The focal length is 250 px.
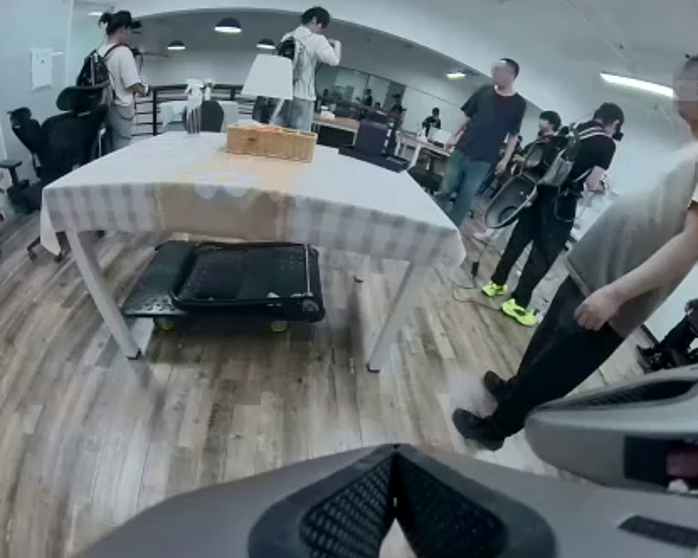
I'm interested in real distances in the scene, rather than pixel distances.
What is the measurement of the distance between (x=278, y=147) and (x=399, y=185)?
1.340ft

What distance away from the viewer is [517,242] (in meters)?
1.462

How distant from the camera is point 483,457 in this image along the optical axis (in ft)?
2.490

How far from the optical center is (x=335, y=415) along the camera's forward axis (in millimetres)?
855

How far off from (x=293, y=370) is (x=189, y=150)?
34.57 inches

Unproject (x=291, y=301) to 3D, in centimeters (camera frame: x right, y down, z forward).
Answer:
(-23.2, 8.8, 103.5)

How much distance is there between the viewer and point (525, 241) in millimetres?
1423

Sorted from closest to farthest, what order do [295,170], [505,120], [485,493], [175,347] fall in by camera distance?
[485,493] < [295,170] < [175,347] < [505,120]

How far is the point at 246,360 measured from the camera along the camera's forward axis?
0.981m

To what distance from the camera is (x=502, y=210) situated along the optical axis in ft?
4.562

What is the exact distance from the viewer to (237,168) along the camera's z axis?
66.2 cm

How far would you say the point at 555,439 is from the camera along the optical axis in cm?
7.0

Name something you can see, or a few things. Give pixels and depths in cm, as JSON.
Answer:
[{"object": "small wooden holder", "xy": [269, 142], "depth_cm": 78.5}]

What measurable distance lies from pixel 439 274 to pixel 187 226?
1660mm

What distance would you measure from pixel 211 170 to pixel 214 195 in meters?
0.127

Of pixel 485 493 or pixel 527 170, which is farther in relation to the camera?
pixel 527 170

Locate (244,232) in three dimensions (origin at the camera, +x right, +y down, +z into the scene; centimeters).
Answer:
(-25.0, -11.4, 61.2)

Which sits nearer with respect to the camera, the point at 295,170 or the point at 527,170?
the point at 295,170
